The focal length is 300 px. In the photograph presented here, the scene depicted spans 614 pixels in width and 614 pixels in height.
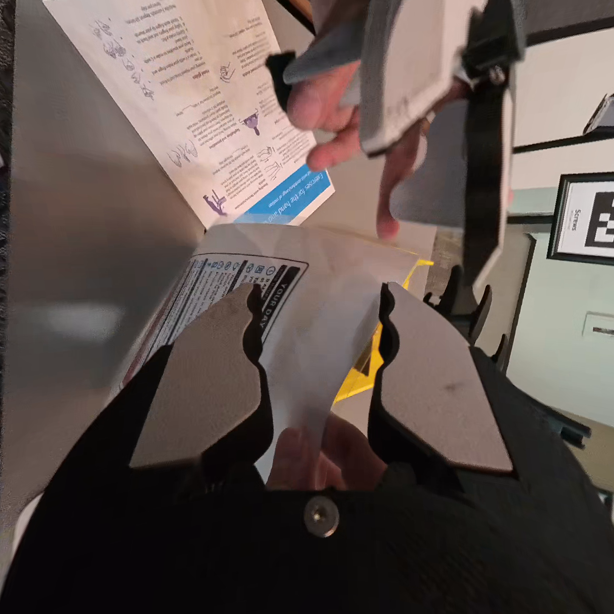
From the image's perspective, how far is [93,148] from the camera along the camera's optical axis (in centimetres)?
27.6

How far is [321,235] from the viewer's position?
177 mm

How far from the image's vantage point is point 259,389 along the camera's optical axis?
3.06 inches

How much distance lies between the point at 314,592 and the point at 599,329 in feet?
18.91

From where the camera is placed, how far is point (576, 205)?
79.6 cm

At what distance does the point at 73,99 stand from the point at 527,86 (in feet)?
10.23

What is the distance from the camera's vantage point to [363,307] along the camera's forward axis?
5.49 inches

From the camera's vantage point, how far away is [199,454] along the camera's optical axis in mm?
64

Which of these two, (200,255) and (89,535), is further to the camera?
(200,255)

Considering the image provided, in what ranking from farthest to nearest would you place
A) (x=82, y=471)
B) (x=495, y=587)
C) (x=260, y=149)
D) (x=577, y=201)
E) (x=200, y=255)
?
(x=577, y=201)
(x=260, y=149)
(x=200, y=255)
(x=82, y=471)
(x=495, y=587)

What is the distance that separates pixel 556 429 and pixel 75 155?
1415 mm

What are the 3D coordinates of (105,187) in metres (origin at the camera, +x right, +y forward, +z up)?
(-0.184, 0.288, 0.111)

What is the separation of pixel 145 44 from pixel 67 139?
11.6 cm

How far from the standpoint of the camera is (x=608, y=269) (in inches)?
156.75

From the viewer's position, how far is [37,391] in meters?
0.29

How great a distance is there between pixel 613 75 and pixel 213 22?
2931mm

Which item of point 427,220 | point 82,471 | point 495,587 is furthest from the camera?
point 427,220

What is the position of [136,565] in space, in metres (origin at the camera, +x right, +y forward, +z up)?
(-0.025, 0.046, -0.038)

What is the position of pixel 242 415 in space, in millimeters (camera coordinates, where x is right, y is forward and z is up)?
(-14, 71, -25)

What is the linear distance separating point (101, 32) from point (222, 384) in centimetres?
34.6

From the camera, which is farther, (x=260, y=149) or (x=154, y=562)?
(x=260, y=149)

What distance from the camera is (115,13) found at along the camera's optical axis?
267mm
